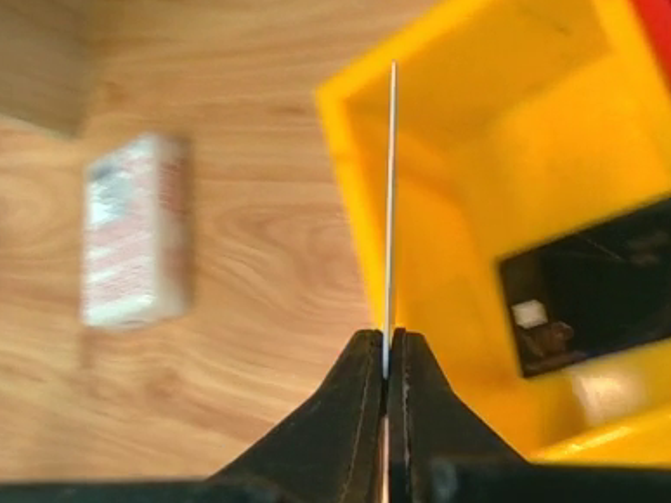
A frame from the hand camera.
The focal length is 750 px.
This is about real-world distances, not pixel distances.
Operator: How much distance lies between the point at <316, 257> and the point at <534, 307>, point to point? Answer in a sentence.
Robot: The distance separating the point at <316, 257> and the point at <534, 307> is roughly 131 mm.
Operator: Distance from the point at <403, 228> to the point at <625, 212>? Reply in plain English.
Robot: Straight-line distance, the point at <625, 212> to the point at <403, 228>: 87 mm.
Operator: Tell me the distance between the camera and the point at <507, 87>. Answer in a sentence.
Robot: The distance between the lens and the point at <507, 87> is 304 mm.
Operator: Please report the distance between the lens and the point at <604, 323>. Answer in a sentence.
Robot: The distance from the camera to the point at <604, 323> is 280 mm.
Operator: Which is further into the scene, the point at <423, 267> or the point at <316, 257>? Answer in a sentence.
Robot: Between the point at <316, 257> and the point at <423, 267>, the one that lies farther from the camera is the point at <316, 257>.
